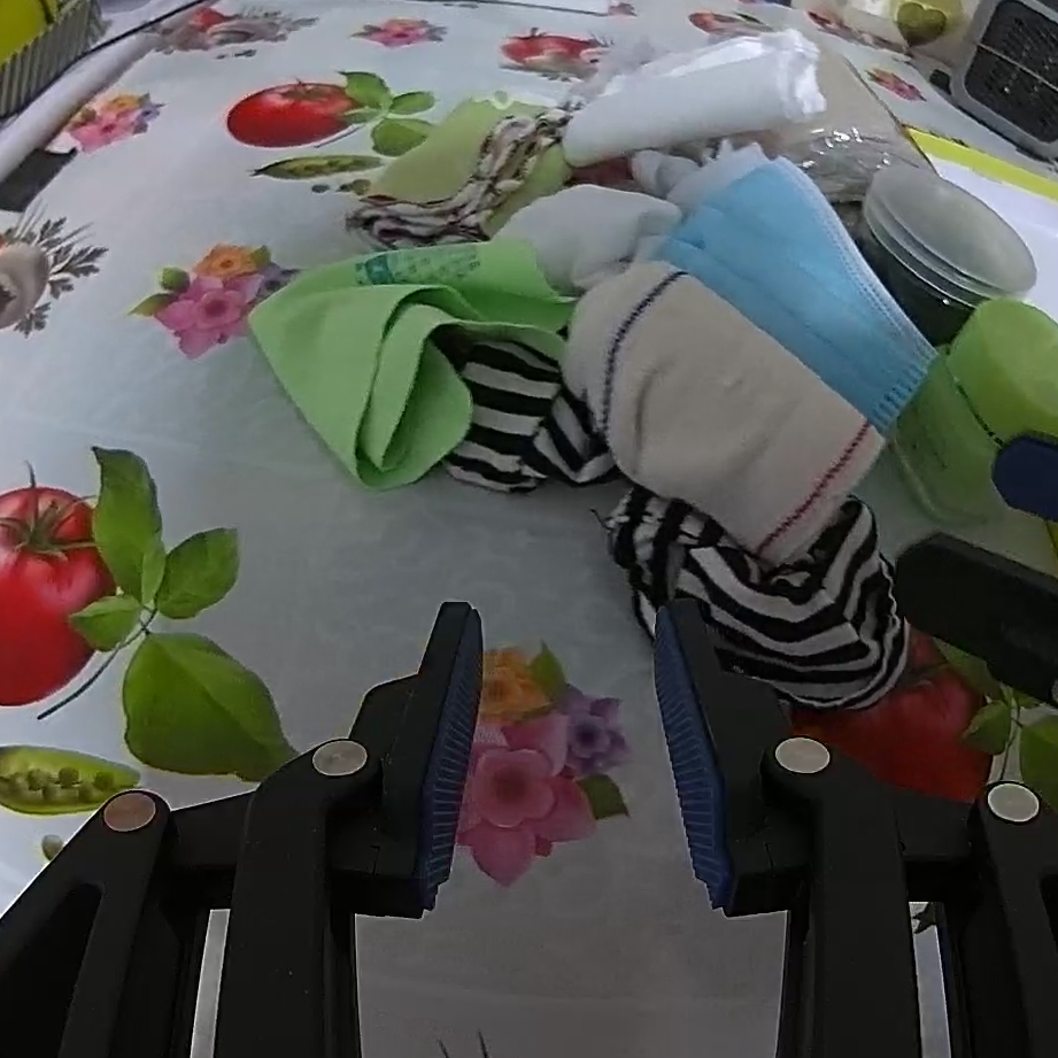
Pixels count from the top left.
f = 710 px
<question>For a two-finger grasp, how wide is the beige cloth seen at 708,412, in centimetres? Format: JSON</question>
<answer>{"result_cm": 4.7}</answer>
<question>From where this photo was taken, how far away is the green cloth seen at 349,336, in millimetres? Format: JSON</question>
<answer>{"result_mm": 182}</answer>
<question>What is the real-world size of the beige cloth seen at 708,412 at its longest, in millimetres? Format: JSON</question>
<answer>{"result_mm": 77}</answer>
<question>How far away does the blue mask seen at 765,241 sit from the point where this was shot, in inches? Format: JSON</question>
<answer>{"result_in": 7.6}</answer>
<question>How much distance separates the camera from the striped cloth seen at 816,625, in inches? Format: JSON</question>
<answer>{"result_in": 6.0}</answer>
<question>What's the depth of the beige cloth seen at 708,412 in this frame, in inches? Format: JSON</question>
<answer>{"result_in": 6.2}</answer>
